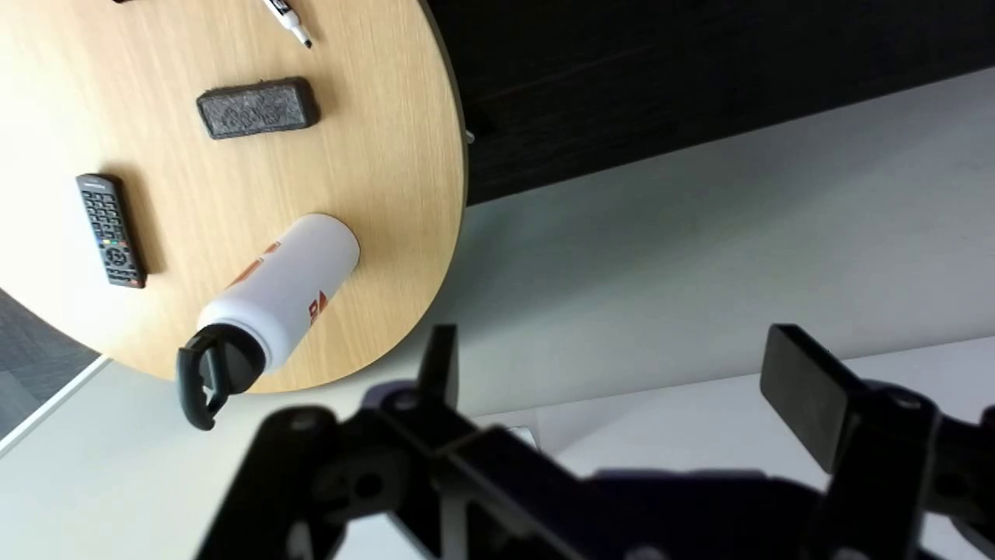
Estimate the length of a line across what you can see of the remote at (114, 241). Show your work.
Actual size ~ 15.7 cm
Edges: (97, 174), (126, 286)
Size in the image = sqrt((126 - 97)**2 + (286 - 174)**2) = 116 px
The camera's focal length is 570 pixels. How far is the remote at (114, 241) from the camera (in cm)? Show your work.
Distance from the camera = focal length * actual size / size in the image = 570 * 15.7 / 116 = 77.1 cm
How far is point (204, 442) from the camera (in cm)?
84.0
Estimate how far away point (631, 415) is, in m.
0.63
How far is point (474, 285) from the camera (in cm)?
103.4
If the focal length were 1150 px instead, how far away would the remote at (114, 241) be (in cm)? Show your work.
Distance from the camera = focal length * actual size / size in the image = 1150 * 15.7 / 116 = 155.6 cm
